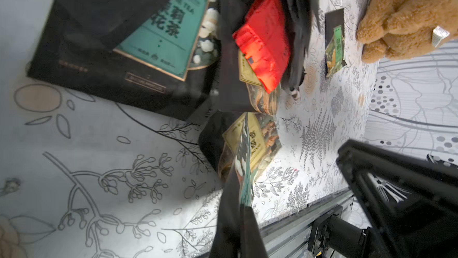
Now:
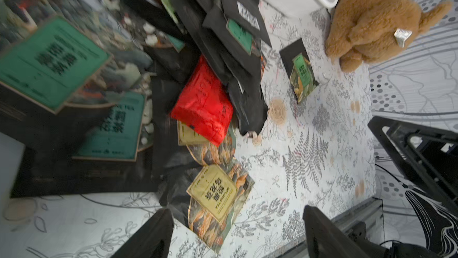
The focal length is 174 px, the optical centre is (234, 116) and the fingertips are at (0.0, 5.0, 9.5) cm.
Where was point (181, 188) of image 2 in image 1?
[220, 131]
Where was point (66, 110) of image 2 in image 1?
out of view
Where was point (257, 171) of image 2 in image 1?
[282, 136]
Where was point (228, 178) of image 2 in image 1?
[261, 135]
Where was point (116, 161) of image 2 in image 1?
[163, 72]
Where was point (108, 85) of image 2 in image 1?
out of view
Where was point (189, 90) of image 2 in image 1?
[260, 13]
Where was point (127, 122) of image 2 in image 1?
[183, 27]
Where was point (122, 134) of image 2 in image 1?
[176, 40]
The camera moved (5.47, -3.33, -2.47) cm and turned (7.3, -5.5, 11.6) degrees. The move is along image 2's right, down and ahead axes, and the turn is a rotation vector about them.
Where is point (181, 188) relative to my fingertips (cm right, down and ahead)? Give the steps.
Match in image 1: (220, 131)
Lens distortion: small
Without the rotation = (220, 131) rotated by (-7.3, 5.5, -11.6) degrees = (242, 154)
Shift in x = 242 - 181 = 61 px
Pixels from centre = 242 - 234 = 8 px
Depth = (focal length · move right - pixels from centre · move ahead) / shift = (174 · 5.47 - 8 · (-2.47)) / 61 = (951.78 - (-19.76)) / 61 = 971.54 / 61 = 15.9 cm
Right of the camera ≈ -4.9 cm
Down from the camera ≈ 6.2 cm
From the fingertips = (right, down, depth) - fingertips = (-4.9, 6.2, 15.9) - (0.0, 5.0, 9.5) = (-4.9, 1.2, 6.4) cm
If I closed now, would that point be between the fingertips? no
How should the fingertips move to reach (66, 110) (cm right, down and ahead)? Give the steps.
Match in image 1: out of view, so can't triangulate
Depth ≈ 11.0 cm
Right of the camera = (x - centre x) · depth / focal length = (66 - 234) · 11.0 / 174 = -10.6 cm
Down from the camera = (y - centre y) · depth / focal length = (110 - 116) · 11.0 / 174 = -0.4 cm
From the fingertips = (right, down, depth) - fingertips = (-10.6, -0.4, 11.0) - (0.0, 5.0, 9.5) = (-10.6, -5.4, 1.5) cm
If I closed now, would that point be between the fingertips? no
